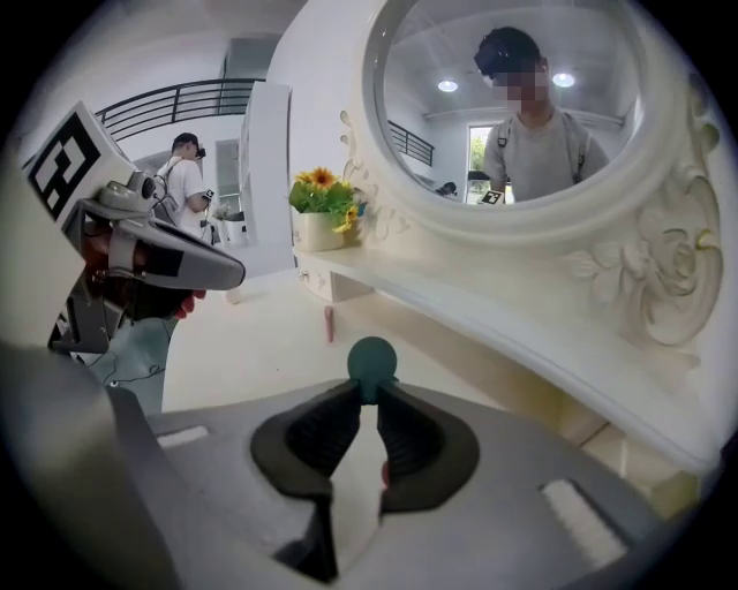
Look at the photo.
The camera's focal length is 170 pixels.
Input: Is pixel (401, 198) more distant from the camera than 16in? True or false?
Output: False
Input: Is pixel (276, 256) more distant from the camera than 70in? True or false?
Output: False
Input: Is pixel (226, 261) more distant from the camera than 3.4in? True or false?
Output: True
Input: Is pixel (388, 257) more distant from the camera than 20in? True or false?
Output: False
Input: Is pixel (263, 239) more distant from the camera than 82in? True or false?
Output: False
